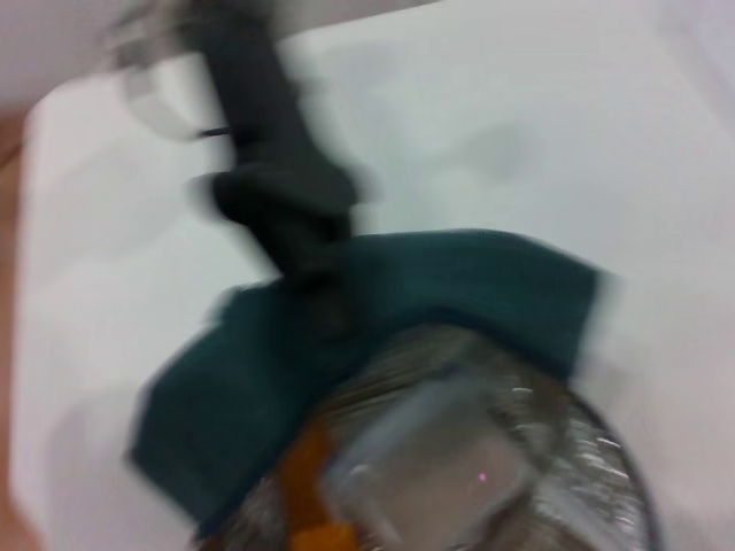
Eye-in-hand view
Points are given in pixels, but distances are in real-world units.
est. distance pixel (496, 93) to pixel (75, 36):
45.6 in.
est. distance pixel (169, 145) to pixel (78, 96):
4.6 in.
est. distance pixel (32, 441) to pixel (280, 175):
13.1 in.
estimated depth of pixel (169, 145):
24.7 in.
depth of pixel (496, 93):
24.0 in.
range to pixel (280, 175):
10.9 in.
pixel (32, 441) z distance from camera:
19.3 in.
